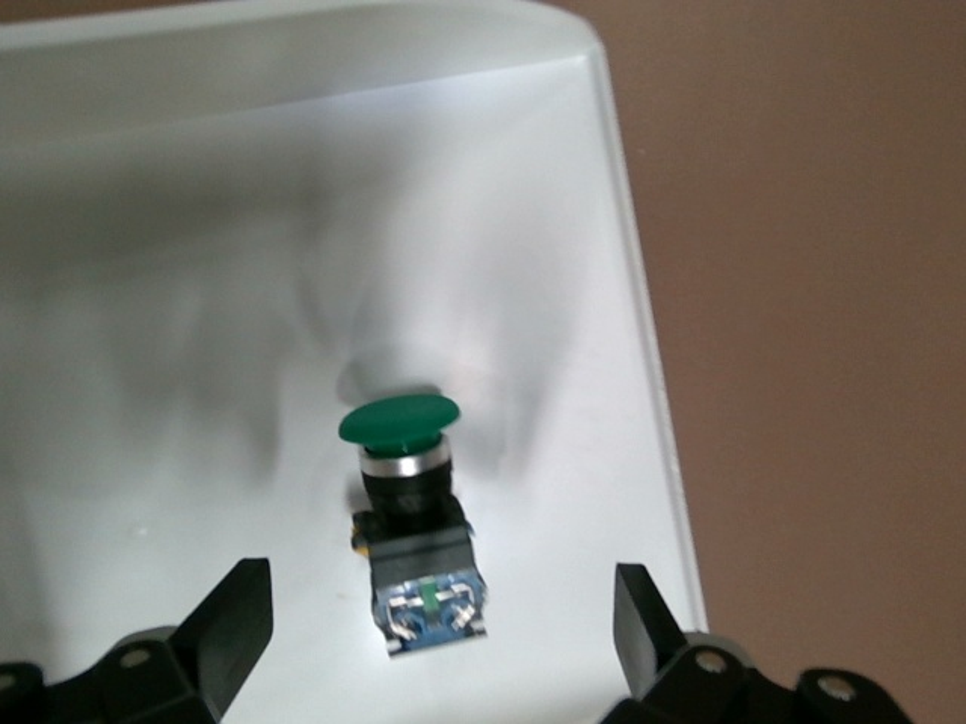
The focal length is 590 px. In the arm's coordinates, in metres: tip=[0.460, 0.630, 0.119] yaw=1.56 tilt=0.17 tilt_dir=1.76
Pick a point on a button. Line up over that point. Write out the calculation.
Button: pixel (409, 519)
Going straight down, the gripper lands at: (441, 547)
Gap right in the picture ≈ -0.010 m
Gap up in the picture ≈ 0.009 m
Picture right, in the arm's axes = (cos(yaw), sin(yaw)) = (cos(1.56), sin(1.56)) = (0.011, 1.000)
Picture up, in the arm's axes = (-sin(yaw), cos(yaw)) = (-1.000, 0.011)
Move = gap right · picture right + gap up · picture up = -0.010 · (0.011, 1.000) + 0.009 · (-1.000, 0.011) = (-0.009, -0.010) m
New position = tip + move = (0.460, 0.630) + (-0.009, -0.010) = (0.451, 0.620) m
Distance to move = √((-0.009)² + (-0.010)²) = 0.013 m
Already lined up (within 0.02 m)? 0.013 < 0.02, so yes
